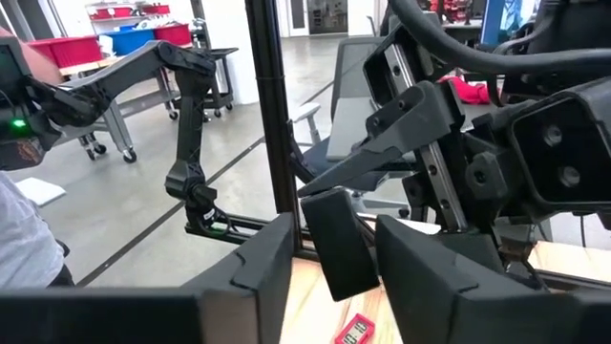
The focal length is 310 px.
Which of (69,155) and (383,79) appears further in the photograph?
(69,155)

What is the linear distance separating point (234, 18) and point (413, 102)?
184.74 inches

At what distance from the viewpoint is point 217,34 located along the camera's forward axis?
13.876 feet

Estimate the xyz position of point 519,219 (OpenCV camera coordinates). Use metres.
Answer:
(0.110, 0.024, 0.158)

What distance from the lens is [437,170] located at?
16.8cm

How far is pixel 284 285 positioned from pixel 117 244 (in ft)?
8.417

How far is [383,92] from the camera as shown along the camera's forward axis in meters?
0.202

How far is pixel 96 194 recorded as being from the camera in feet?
9.485

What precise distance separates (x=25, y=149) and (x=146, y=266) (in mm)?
1806

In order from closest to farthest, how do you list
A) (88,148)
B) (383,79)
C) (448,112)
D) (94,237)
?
1. (448,112)
2. (383,79)
3. (94,237)
4. (88,148)

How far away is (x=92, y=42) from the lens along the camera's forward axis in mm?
3062

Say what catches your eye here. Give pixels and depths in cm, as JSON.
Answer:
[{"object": "black block", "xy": [336, 243], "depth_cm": 13.6}]

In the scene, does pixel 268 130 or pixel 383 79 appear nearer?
pixel 383 79

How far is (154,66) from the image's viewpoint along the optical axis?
56.5 cm

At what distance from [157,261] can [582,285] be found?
2150mm

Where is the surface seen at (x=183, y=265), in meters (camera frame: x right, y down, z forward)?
(-0.795, 0.598, 2.010)

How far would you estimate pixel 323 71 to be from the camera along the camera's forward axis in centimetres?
494.5

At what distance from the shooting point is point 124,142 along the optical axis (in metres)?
3.238
